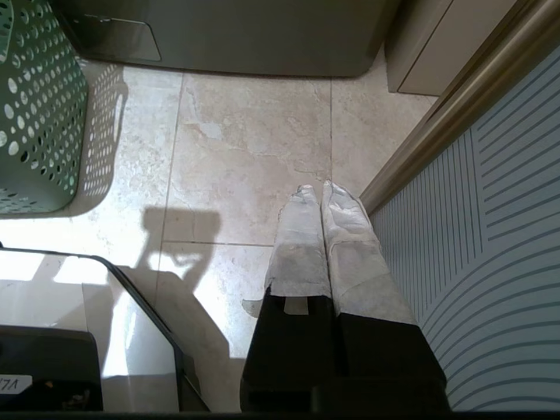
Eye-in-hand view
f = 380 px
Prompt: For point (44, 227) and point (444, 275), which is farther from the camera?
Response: point (44, 227)

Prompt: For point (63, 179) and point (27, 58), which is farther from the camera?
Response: point (63, 179)

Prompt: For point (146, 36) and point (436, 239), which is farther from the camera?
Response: point (146, 36)

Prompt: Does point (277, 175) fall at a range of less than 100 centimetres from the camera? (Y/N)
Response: Y.

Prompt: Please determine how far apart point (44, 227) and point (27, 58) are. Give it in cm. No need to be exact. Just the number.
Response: 33

